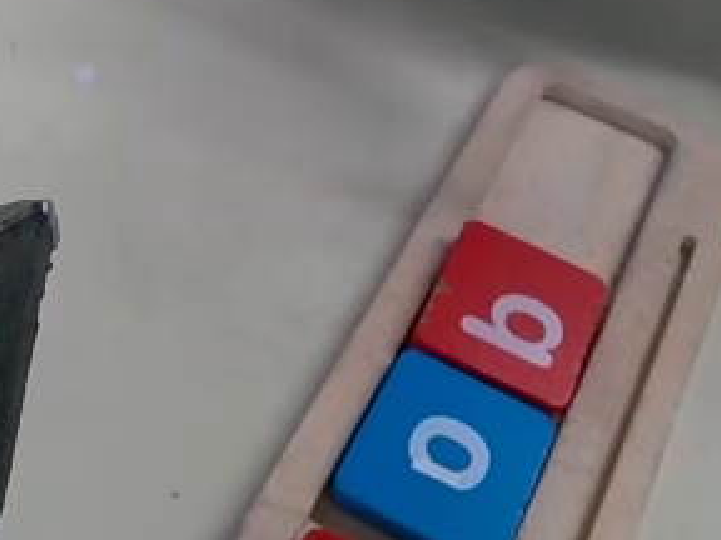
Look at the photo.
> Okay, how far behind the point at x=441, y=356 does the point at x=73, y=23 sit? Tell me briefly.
4.5 centimeters behind.
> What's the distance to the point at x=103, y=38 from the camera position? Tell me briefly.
23.0 centimeters, roughly.
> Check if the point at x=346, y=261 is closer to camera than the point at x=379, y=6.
yep
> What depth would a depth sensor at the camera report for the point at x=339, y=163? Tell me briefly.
Estimated at 21.9 centimeters.
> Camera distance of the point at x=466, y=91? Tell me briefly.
Somewhere near 23.3 centimeters.
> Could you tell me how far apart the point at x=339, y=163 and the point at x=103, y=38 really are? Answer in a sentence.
It's about 6.6 centimeters.
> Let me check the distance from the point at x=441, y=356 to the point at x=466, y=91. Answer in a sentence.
It comes to 7.6 centimeters.
